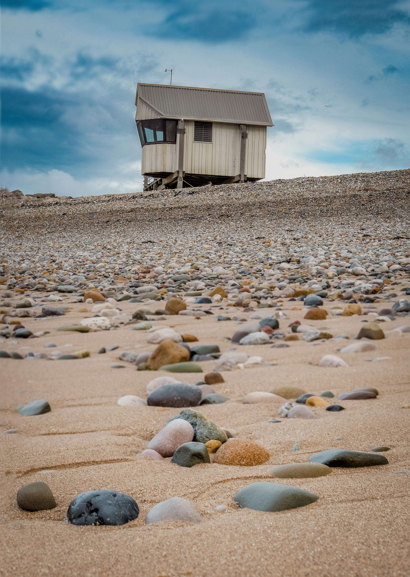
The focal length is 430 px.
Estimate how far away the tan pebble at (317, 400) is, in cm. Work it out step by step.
Edges: (305, 402), (329, 404)
Real size ≈ 11.1 cm
Size in pixels = √((329 − 305)² + (404 − 402)²) = 24 px
Distance = focal length × real size / size in pixels = 430 × 11.1 / 24 = 198.9 cm
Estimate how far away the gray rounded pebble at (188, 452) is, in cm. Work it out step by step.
Edges: (171, 460), (208, 452)
Real size ≈ 12.4 cm
Size in pixels = √((208 − 171)² + (460 − 452)²) = 38 px
Distance = focal length × real size / size in pixels = 430 × 12.4 / 38 = 140.3 cm
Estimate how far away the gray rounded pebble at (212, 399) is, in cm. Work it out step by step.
Edges: (201, 400), (229, 398)
Real size ≈ 13.5 cm
Size in pixels = √((229 − 201)² + (400 − 398)²) = 28 px
Distance = focal length × real size / size in pixels = 430 × 13.5 / 28 = 207.3 cm
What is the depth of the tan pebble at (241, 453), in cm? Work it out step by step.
Edges: (216, 451), (269, 456)
Real size ≈ 17.7 cm
Size in pixels = √((269 − 216)² + (456 − 451)²) = 53 px
Distance = focal length × real size / size in pixels = 430 × 17.7 / 53 = 143.6 cm
